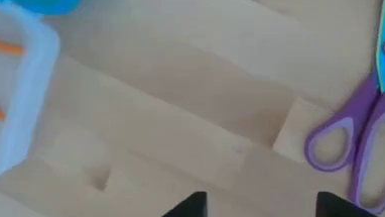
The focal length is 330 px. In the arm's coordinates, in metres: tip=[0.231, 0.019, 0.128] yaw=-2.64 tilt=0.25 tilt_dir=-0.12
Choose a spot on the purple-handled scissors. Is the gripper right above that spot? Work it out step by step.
Purple-handled scissors: pixel (373, 127)
Where the gripper would land: (288, 133)
Offset right in the image ≈ 0.059 m
Offset up in the image ≈ 0.006 m
Image right, in the arm's axes = (cos(yaw), sin(yaw)) = (cos(-2.64), sin(-2.64)) = (-0.877, -0.481)
Image up, in the arm's axes = (-sin(yaw), cos(yaw)) = (0.481, -0.877)
Move = offset right · image right + offset up · image up = 0.059 · (-0.877, -0.481) + 0.006 · (0.481, -0.877) = (-0.049, -0.034) m
New position = tip + move = (0.231, 0.019) + (-0.049, -0.034) = (0.182, -0.015) m
Length of the move = √((-0.049)² + (-0.034)²) = 0.060 m
Lined up (within 0.02 m)? 0.060 ≥ 0.02, so no
